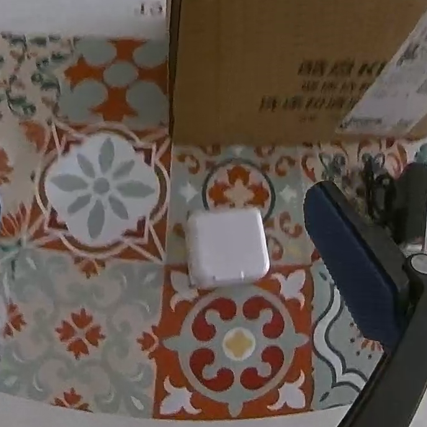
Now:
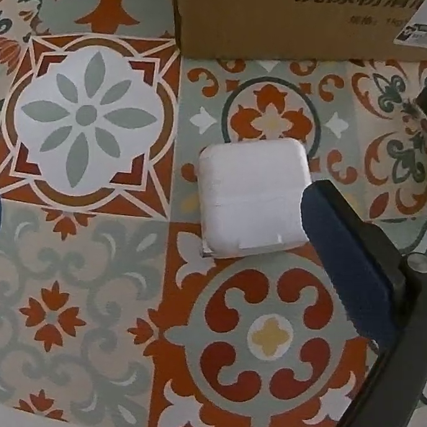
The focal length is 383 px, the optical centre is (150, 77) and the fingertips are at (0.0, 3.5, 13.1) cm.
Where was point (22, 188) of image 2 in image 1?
[54, 240]
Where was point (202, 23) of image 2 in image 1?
[189, 121]
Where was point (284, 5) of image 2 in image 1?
[250, 112]
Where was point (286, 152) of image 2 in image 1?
[248, 216]
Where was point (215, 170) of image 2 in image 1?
[197, 228]
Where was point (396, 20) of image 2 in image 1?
[335, 116]
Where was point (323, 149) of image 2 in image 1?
[276, 212]
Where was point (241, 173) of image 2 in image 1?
[216, 229]
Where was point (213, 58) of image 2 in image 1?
[196, 144]
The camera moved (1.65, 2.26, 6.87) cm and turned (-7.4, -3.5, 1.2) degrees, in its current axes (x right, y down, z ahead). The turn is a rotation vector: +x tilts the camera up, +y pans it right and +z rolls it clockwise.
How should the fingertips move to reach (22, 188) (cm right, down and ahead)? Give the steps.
In image 1: (54, 240)
Lens distortion: noticeable, but triangulation still works here
With the camera's turn undone = (54, 240) rotated by (7.4, 3.5, -1.2) degrees = (85, 184)
Parallax in x = 85 - 22 = 63 px
Pixels from centre = 85 - 150 = -65 px
Depth = (focal length * move right - pixels from centre * move ahead) / parallax = (383 * 1.65 - (-65) * 6.87) / 63 = (631.95 - (-446.55)) / 63 = 1078.5 / 63 = 17.1 cm
Right of the camera ≈ -6.2 cm
Down from the camera ≈ 5.3 cm
From the fingertips = (right, down, depth) - fingertips = (-6.2, 5.3, 17.1) - (0.0, 3.5, 13.1) = (-6.2, 1.8, 4.0) cm
Between the fingers? no
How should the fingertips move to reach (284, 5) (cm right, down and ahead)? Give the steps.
In image 1: (250, 112)
Lens distortion: too large to triangulate
Estimated depth ≈ 16.4 cm
Right of the camera ≈ 6.1 cm
Down from the camera ≈ -3.3 cm
From the fingertips = (right, down, depth) - fingertips = (6.1, -3.3, 16.4) - (0.0, 3.5, 13.1) = (6.1, -6.8, 3.3) cm
Between the fingers? no
